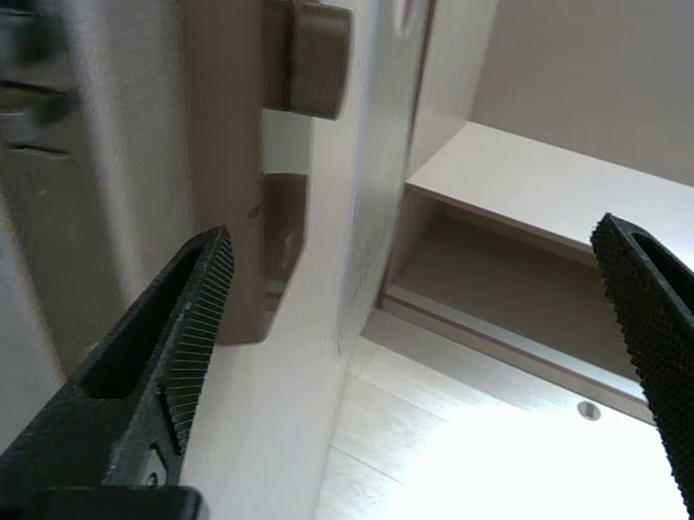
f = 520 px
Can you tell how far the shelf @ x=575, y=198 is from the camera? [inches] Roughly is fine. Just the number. 47
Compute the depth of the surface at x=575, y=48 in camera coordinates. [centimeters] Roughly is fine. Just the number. 122
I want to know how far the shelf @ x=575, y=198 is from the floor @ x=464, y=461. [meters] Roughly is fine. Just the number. 0.65
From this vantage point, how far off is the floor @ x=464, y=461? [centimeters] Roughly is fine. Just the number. 108
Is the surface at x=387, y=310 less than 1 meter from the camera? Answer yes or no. No.
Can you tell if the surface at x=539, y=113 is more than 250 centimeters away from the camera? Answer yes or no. No.
